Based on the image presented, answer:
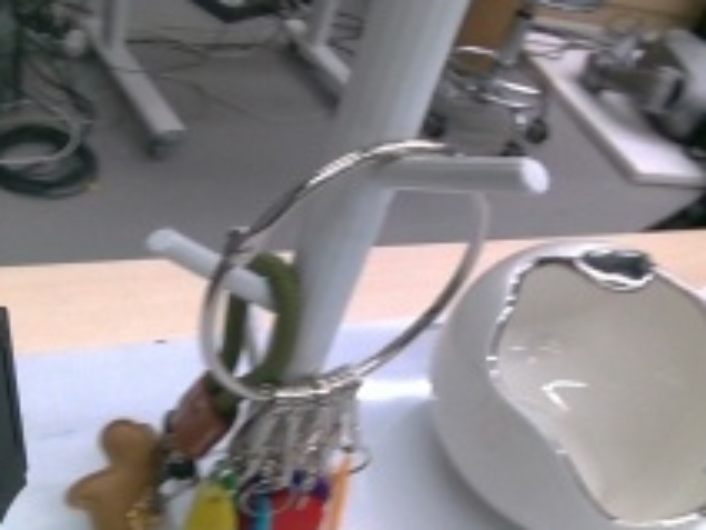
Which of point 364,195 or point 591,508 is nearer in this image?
point 364,195

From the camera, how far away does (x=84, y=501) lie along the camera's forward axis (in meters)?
0.26

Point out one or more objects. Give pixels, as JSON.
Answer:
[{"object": "large metal key ring", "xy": [341, 165]}]

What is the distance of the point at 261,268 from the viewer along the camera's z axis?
0.20 m

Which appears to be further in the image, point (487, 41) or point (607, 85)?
point (607, 85)

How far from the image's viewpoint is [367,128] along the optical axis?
170 millimetres

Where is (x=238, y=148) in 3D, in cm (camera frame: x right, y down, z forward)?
(-27.0, -27.0, 168.0)

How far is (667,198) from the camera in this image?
214.4 cm

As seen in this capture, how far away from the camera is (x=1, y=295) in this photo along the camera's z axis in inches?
14.66

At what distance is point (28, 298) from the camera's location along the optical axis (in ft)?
1.23

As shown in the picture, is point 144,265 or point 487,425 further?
point 144,265

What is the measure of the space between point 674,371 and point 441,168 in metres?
0.24

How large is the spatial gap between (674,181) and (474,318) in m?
2.10

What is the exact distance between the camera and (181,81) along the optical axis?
72.18 inches

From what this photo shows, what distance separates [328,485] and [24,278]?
22.8 cm

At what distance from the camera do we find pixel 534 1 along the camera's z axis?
70.24 inches

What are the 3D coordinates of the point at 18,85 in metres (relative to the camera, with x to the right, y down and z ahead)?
(-0.711, -0.382, 1.497)

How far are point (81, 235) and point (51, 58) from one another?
0.64m
